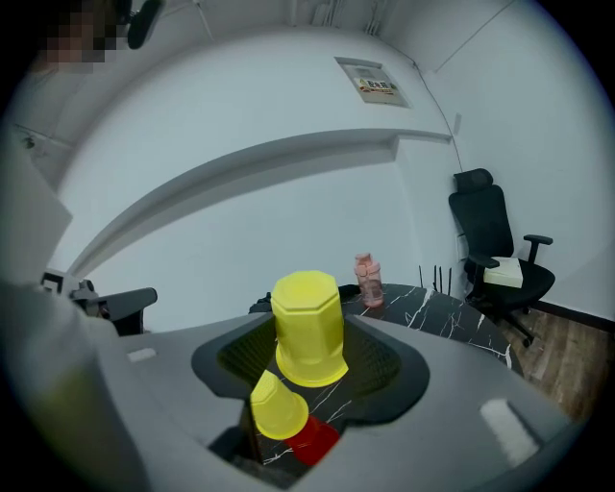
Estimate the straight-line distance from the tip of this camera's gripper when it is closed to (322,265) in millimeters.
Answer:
700

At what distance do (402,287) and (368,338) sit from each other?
51.9cm

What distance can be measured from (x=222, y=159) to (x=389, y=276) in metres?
1.156

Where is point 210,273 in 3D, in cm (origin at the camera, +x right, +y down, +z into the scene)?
(-56.1, 17.0, 72.4)

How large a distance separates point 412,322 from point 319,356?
0.344 metres

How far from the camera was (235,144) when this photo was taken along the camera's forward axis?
55.5 centimetres

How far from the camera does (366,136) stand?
717 millimetres

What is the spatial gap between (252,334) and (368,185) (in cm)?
92.8

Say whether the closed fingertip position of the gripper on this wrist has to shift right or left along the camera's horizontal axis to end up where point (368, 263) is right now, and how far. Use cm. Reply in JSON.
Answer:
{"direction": "right", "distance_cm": 18.4}

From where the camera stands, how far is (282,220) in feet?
2.494

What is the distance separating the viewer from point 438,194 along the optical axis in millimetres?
769

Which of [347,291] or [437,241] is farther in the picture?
[437,241]

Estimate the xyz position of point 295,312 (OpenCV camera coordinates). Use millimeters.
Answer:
(-10, 50, 98)

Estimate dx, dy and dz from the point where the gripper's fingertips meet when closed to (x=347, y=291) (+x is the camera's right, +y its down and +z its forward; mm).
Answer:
(161, 142, 451)

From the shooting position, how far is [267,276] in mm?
764

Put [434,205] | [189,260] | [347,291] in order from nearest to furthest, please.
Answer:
[347,291]
[189,260]
[434,205]

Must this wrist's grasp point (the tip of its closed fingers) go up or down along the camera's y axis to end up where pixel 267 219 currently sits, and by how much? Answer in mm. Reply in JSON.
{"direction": "up", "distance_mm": 181}

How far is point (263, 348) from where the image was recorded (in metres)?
0.086

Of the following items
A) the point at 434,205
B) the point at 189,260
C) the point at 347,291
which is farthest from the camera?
the point at 434,205

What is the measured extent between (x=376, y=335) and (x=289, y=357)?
79 millimetres

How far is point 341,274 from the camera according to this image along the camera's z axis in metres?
0.815

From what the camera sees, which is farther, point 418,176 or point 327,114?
point 418,176

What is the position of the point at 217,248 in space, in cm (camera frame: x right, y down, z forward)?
(-50.7, 2.7, 72.3)

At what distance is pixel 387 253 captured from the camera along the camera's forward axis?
0.846 metres

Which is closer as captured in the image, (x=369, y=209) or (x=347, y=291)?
(x=347, y=291)

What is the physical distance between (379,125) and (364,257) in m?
0.779

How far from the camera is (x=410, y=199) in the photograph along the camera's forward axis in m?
0.821
